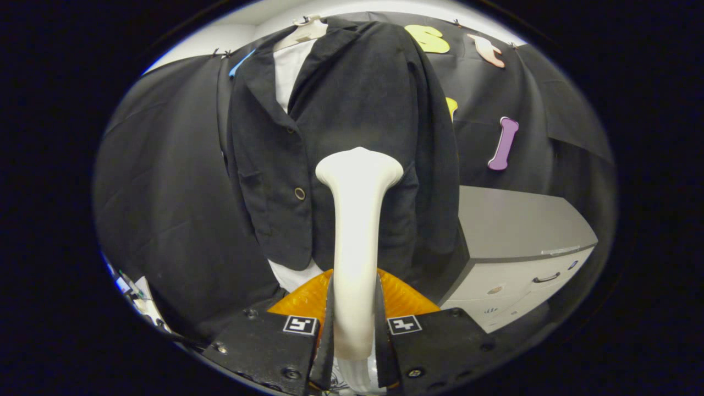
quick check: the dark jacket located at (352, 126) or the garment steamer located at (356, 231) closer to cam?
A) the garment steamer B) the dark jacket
A) the garment steamer
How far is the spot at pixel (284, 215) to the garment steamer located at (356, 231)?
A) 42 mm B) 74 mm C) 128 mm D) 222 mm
D) 222 mm
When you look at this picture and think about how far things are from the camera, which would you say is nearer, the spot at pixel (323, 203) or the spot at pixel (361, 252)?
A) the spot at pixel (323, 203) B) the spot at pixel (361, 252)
B) the spot at pixel (361, 252)
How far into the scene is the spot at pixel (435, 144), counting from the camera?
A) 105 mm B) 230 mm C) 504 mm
B) 230 mm
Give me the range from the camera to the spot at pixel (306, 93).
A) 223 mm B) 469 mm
A) 223 mm
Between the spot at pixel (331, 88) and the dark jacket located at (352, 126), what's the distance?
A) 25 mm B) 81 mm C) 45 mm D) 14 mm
B) 81 mm
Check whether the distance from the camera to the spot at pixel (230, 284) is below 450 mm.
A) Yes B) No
B) No
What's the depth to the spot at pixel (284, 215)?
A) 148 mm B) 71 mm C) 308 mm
C) 308 mm
